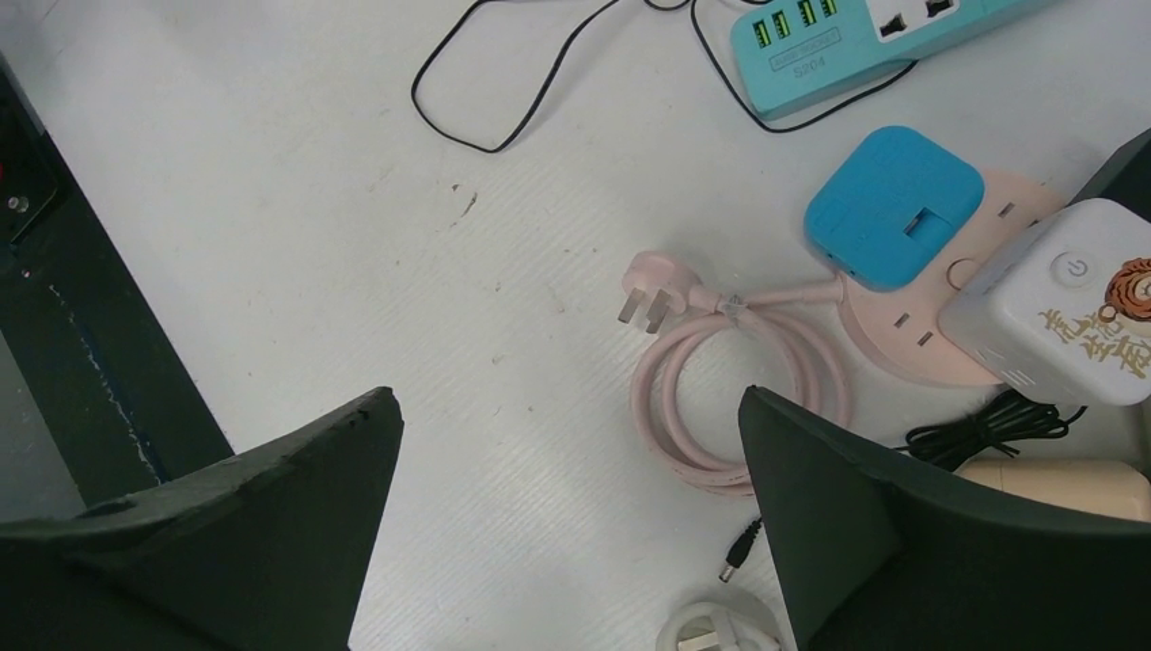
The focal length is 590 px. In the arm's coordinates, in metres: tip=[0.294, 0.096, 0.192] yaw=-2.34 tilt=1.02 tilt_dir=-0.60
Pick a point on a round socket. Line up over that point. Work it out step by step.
Round socket: pixel (896, 326)
Spot straight below the gripper: (660, 399)
Error right in the picture ≈ 0.113 m
Error up in the picture ≈ 0.033 m
Picture right, in the arm's axes = (cos(yaw), sin(yaw)) = (cos(-2.34), sin(-2.34)) = (-0.696, -0.718)
Picture up, in the arm's axes = (-sin(yaw), cos(yaw)) = (0.718, -0.696)
Move = error right × picture right + error up × picture up = 0.113 × (-0.696, -0.718) + 0.033 × (0.718, -0.696) = (-0.055, -0.104) m
Goal = tip + move = (0.294, 0.096) + (-0.055, -0.104) = (0.239, -0.008) m
Length of the move = √((-0.055)² + (-0.104)²) = 0.118 m
Already lined up (within 0.02 m)? 0.118 ≥ 0.02, so no
